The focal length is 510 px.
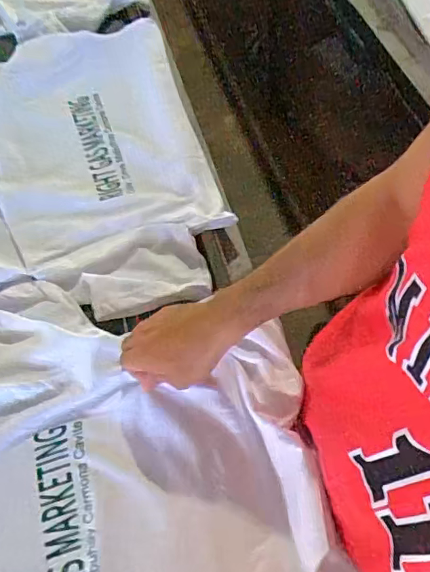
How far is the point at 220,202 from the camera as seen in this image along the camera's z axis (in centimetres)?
74.4

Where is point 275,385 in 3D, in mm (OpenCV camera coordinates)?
(70, 115, 601)

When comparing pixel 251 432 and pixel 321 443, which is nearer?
pixel 321 443

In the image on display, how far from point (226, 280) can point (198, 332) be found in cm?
21.3

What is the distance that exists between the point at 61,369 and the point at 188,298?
178 mm

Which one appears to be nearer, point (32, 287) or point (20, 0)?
point (32, 287)

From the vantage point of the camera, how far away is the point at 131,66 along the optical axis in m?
0.867

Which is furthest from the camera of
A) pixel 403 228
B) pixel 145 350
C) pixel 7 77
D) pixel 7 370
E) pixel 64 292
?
pixel 7 77

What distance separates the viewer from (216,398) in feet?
1.950

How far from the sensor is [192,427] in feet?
1.926

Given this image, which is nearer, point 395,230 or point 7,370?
point 395,230

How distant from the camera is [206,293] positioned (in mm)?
682

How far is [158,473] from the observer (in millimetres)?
572

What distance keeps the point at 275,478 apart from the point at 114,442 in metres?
0.182

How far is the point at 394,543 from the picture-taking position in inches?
14.26

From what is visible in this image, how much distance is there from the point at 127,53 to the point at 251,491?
725 millimetres

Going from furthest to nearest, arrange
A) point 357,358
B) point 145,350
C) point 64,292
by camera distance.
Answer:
point 64,292
point 145,350
point 357,358

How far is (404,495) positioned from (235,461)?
9.81 inches

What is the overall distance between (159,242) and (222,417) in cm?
26.1

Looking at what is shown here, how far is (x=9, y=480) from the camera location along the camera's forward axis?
0.580 meters

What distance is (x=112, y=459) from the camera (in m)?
0.583

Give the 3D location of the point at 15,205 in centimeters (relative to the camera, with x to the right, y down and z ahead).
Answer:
(-29.8, -12.2, 76.9)

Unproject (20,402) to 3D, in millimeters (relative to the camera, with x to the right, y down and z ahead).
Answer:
(-226, 134, 612)
